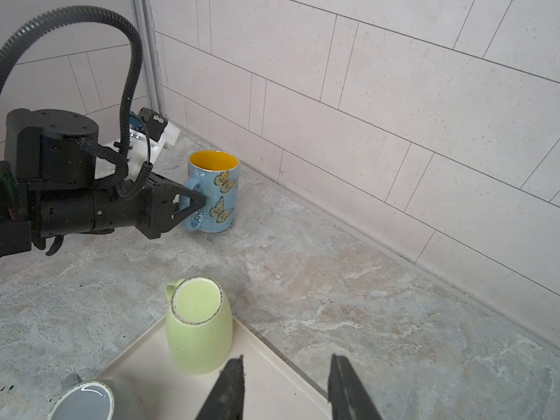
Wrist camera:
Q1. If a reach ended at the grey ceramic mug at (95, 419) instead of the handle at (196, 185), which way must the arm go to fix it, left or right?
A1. Right.

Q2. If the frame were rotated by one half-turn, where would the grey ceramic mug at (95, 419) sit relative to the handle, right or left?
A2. Right.

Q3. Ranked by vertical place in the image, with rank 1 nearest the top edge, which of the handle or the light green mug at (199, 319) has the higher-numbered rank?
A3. The light green mug.

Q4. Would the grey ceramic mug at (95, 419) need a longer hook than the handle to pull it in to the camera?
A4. No.

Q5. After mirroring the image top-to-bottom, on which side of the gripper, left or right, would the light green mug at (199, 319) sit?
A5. Left.

